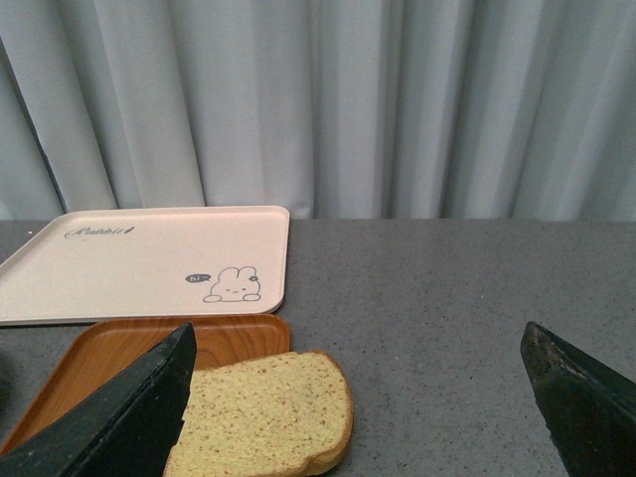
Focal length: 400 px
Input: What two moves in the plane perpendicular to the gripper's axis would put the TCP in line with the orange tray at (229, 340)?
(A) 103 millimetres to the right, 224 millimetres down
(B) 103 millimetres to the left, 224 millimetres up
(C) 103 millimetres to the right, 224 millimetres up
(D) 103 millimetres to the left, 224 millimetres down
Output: D
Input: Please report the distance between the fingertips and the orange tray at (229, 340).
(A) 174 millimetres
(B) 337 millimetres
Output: B
